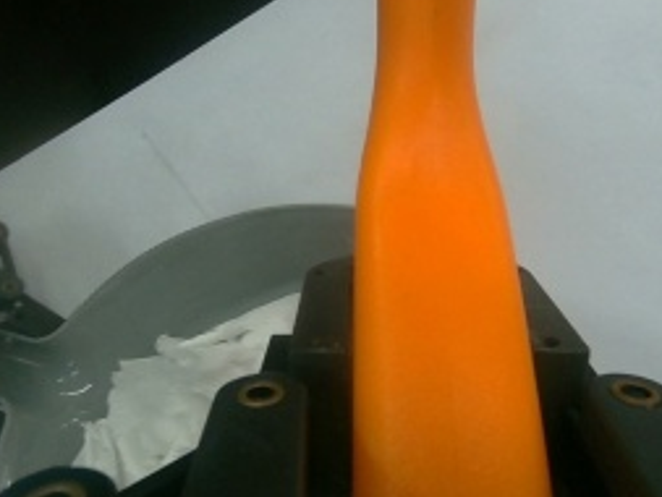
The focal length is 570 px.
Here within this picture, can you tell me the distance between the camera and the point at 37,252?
298 mm

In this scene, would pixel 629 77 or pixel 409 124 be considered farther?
pixel 629 77

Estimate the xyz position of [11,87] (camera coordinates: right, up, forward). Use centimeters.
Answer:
(-30.1, 15.2, 55.9)

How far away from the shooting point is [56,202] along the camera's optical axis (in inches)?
12.53

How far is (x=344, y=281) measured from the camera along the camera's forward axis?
0.101 m

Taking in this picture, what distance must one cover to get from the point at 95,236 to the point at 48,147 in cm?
9.4

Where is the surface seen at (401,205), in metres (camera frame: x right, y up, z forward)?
(0.011, 0.007, 0.087)

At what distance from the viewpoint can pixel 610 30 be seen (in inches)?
10.64

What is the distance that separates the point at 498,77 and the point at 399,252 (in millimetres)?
221

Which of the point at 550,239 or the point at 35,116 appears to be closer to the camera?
the point at 550,239

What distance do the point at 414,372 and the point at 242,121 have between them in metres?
0.264

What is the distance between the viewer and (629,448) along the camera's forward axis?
0.193 feet

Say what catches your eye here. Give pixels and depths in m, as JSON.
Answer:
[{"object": "orange spatula handle", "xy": [435, 299], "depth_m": 0.077}]

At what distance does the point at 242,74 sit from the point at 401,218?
279mm

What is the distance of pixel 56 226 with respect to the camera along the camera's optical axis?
1.005 feet

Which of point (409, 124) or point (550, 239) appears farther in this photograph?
point (550, 239)

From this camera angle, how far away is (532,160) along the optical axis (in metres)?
0.239

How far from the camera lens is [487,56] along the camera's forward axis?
0.285 metres
